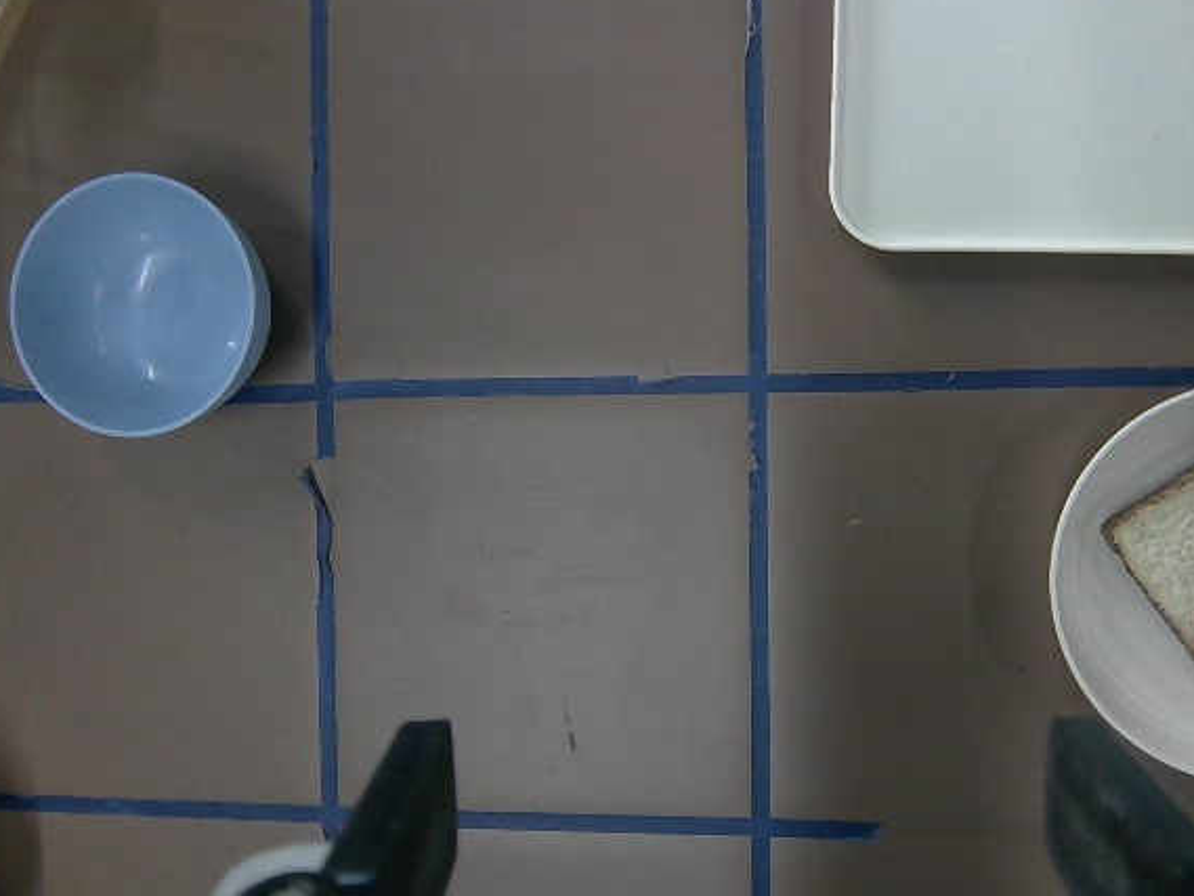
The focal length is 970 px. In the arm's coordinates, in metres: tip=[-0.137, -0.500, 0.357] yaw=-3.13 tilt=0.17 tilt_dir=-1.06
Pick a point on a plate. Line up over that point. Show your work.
Plate: at (1134, 670)
Where the gripper would land: (752, 528)
Offset right in the picture ≈ 0.194 m
Offset up in the picture ≈ -0.074 m
Picture right, in the arm's axes = (cos(yaw), sin(yaw)) = (cos(-3.13), sin(-3.13)) = (-1.000, -0.012)
Picture up, in the arm's axes = (-sin(yaw), cos(yaw)) = (0.012, -1.000)
Move = offset right · picture right + offset up · picture up = 0.194 · (-1.000, -0.012) + (-0.074) · (0.012, -1.000) = (-0.195, 0.072) m
Target = tip + move = (-0.137, -0.500) + (-0.195, 0.072) = (-0.332, -0.428) m
Distance to move = √((-0.195)² + 0.072²) = 0.208 m
Already lined up (within 0.02 m)? 0.208 ≥ 0.02, so no
